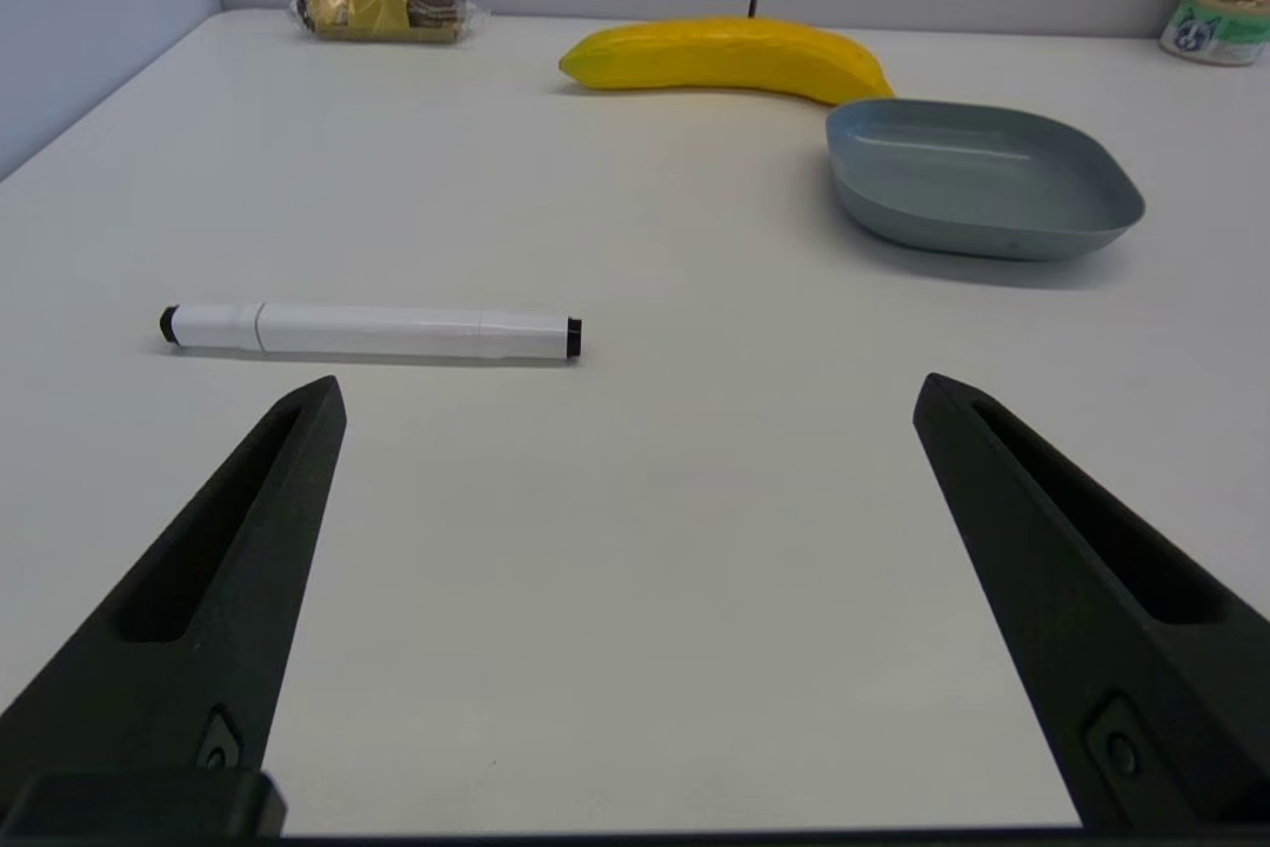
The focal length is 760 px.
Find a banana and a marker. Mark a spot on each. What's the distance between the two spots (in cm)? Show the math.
Banana: pixel (762, 54), depth ≈ 45.6 cm
Marker: pixel (266, 327), depth ≈ 27.9 cm
Gap across the image ≈ 29.5 cm
Depth gap = 45.6 − 27.9 = 17.7 cm
Straight-line distance = √(gap across the image² + depth gap²) = √(29.5² + 17.7²) = 34.4 cm
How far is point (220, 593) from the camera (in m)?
0.076
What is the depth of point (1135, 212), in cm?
32.8
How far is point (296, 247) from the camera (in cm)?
34.0
